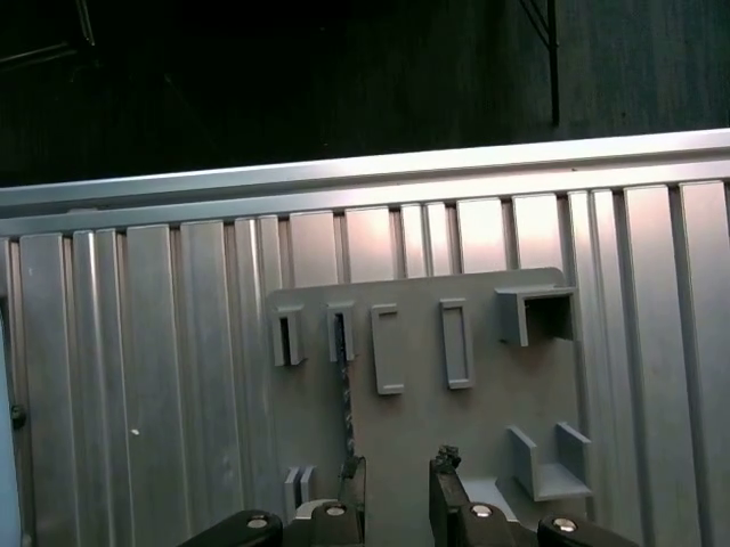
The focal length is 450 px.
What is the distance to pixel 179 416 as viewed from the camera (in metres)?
0.319

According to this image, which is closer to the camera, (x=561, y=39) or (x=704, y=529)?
(x=704, y=529)

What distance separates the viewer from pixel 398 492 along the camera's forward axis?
31.1 cm

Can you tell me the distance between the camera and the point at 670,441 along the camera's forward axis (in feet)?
1.031

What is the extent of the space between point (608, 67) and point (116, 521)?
4.424 feet

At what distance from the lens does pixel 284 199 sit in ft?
1.055

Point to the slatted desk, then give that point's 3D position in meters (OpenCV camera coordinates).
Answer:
(149,375), at (-0.152, 0.068, 0.320)

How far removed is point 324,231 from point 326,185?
34mm

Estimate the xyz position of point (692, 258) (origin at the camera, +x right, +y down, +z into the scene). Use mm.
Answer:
(234, -15, 318)

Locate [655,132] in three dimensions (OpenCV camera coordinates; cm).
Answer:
(73.4, -36.9, 112.3)

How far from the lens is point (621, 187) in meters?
0.319

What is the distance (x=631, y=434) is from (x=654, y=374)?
0.150 feet

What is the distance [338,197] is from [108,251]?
0.559 ft

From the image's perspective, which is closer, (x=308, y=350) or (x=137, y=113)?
(x=308, y=350)

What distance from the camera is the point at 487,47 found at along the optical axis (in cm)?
114.2

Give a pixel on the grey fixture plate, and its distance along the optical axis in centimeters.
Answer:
(492,399), 31.0 centimeters

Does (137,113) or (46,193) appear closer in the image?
(46,193)

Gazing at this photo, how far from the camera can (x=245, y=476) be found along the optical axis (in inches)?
12.53

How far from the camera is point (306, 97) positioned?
1142 millimetres
